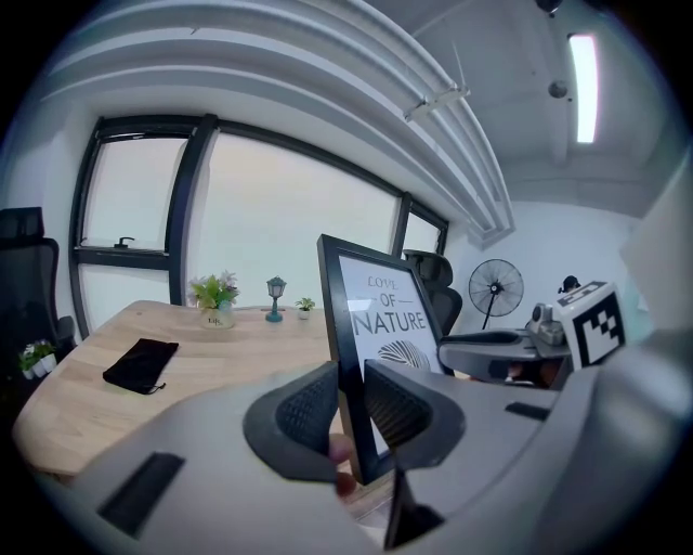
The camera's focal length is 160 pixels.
Input: Which object, point (304, 359) or point (286, 333), has more distance to the camera? Tell me briefly.
Output: Point (286, 333) lies farther out.
Input: Which object, point (382, 186) or point (397, 415), has more distance to the camera? Tell me briefly.
Output: Point (382, 186) lies farther out.
Input: Which object, point (237, 395) or point (335, 227), has more distance to the camera? Tell me briefly.
Output: Point (335, 227) lies farther out.
